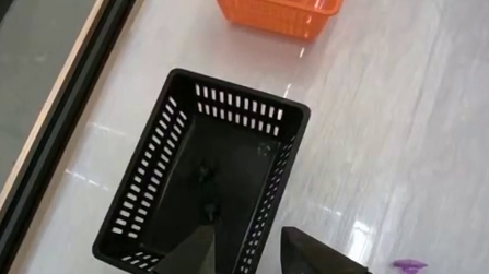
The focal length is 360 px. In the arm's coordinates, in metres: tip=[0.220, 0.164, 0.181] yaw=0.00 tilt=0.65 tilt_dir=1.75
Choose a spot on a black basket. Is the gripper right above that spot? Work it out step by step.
Black basket: at (208, 182)
Going straight down, the gripper lands at: (260, 264)
Error right in the image ≈ -0.043 m
Error up in the image ≈ 0.071 m
Image right, in the arm's axes = (cos(yaw), sin(yaw)) = (cos(0.00), sin(0.00)) = (1.000, 0.000)
Image up, in the arm's axes = (-sin(yaw), cos(yaw)) = (0.000, 1.000)
Move = error right × image right + error up × image up = -0.043 × (1.000, 0.000) + 0.071 × (0.000, 1.000) = (-0.043, 0.071) m
New position = tip + move = (0.220, 0.164) + (-0.043, 0.071) = (0.177, 0.235) m
Length of the move = √((-0.043)² + 0.071²) = 0.083 m
Lined up (within 0.02 m)? 0.083 ≥ 0.02, so no
